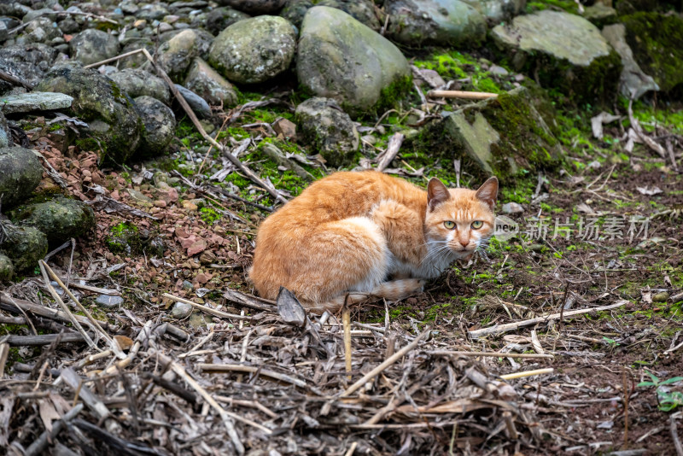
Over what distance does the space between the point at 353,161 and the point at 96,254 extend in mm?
3372

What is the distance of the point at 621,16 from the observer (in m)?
10.9

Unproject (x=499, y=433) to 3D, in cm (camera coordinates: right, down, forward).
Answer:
(95, 123, 351)

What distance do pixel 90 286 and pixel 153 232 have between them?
3.15ft

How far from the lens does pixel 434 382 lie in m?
3.75

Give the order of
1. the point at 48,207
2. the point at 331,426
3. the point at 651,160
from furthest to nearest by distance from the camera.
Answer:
the point at 651,160 > the point at 48,207 > the point at 331,426

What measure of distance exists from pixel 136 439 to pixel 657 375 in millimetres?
3442

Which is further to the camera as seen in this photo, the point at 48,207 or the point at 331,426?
the point at 48,207

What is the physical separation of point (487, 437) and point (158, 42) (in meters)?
6.65

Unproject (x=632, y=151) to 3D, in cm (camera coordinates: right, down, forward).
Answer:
(452, -119, 910)

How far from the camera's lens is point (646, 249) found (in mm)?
6199

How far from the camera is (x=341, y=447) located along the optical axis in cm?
334

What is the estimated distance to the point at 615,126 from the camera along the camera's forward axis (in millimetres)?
9680

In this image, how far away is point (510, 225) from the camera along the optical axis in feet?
22.6

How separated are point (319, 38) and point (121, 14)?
120 inches

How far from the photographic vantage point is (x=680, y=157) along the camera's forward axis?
29.1ft

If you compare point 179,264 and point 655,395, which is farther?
point 179,264

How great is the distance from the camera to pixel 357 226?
540cm

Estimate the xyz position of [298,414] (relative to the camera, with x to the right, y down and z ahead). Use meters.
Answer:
(-0.25, 1.10, 3.46)

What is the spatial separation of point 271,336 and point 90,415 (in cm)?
140

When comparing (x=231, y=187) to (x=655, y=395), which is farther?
(x=231, y=187)

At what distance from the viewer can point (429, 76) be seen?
8.74 m

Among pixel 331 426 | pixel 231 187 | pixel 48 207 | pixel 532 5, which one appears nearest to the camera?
pixel 331 426
